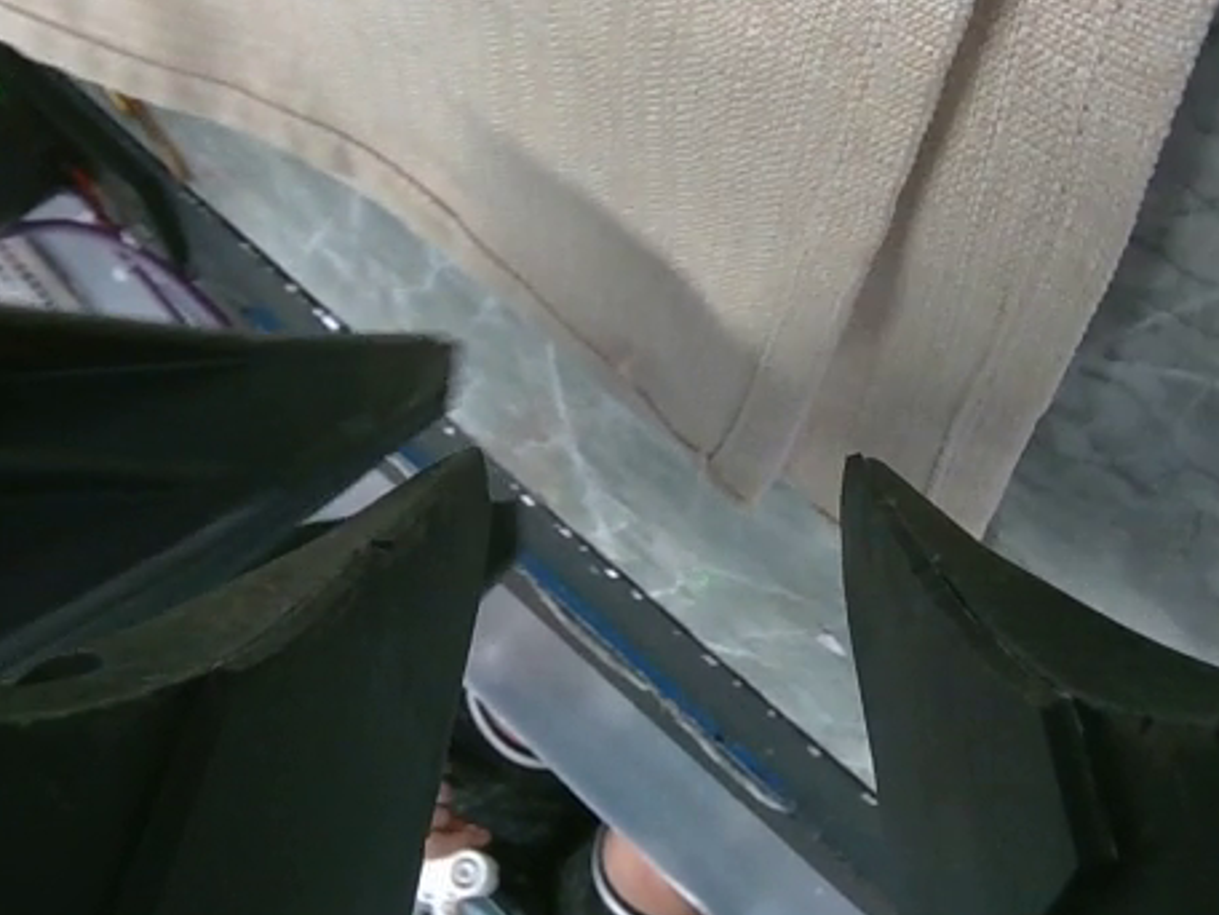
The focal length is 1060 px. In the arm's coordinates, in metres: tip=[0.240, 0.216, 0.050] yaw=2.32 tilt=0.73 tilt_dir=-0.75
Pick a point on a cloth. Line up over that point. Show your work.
Cloth: at (763, 36)
Spot straight below the gripper: (816, 330)
Offset right in the picture ≈ -0.014 m
Offset up in the picture ≈ 0.048 m
Picture right, in the arm's axes = (cos(yaw), sin(yaw)) = (cos(2.32), sin(2.32)) = (-0.681, 0.732)
Picture up, in the arm's axes = (-sin(yaw), cos(yaw)) = (-0.732, -0.681)
Move = offset right × picture right + offset up × picture up = -0.014 × (-0.681, 0.732) + 0.048 × (-0.732, -0.681) = (-0.026, -0.043) m
New position = tip + move = (0.240, 0.216) + (-0.026, -0.043) = (0.214, 0.173) m
Length of the move = √((-0.026)² + (-0.043)²) = 0.050 m
Lined up before the move (within 0.02 m)? 0.050 ≥ 0.02, so no
